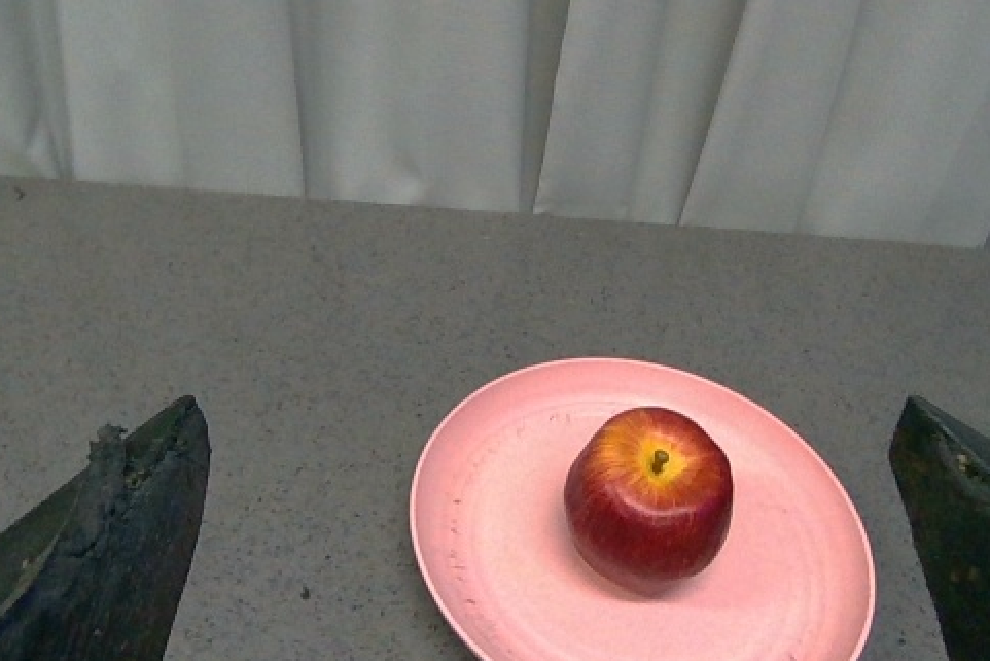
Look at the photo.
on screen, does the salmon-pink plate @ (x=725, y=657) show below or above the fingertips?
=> below
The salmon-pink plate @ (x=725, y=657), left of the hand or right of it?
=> right
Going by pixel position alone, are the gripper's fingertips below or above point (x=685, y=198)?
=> below
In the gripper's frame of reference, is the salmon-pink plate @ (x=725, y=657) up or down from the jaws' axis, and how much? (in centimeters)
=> down 27.1
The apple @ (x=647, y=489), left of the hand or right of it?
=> right
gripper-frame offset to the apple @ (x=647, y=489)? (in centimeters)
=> right 7.2, then down 20.1, then forward 19.2
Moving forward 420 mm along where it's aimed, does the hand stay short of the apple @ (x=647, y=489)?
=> no
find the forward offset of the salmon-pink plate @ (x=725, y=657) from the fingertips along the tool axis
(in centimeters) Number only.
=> 15.6
